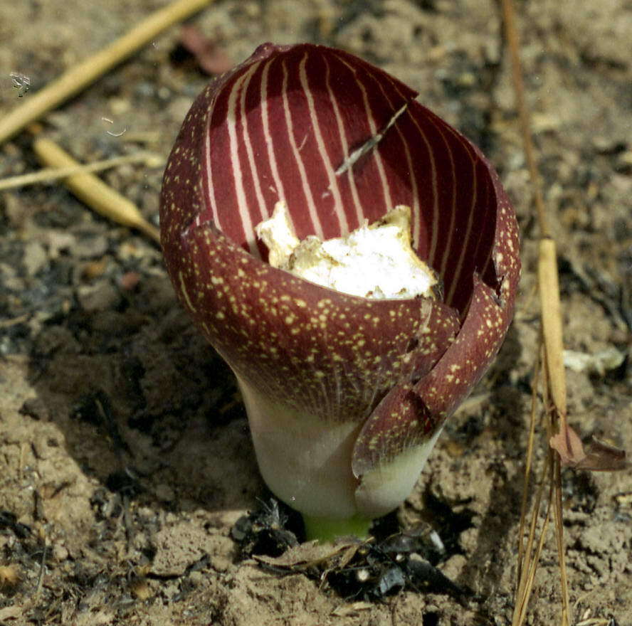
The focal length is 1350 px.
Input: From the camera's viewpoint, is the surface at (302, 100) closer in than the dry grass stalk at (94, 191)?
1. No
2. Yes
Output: 2
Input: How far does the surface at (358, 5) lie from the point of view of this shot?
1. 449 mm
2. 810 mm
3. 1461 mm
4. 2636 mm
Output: 1
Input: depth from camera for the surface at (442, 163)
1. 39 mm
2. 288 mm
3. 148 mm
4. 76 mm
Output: 2
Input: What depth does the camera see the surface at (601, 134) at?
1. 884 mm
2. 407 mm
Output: 2
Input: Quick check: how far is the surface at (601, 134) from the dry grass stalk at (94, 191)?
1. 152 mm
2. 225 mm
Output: 1
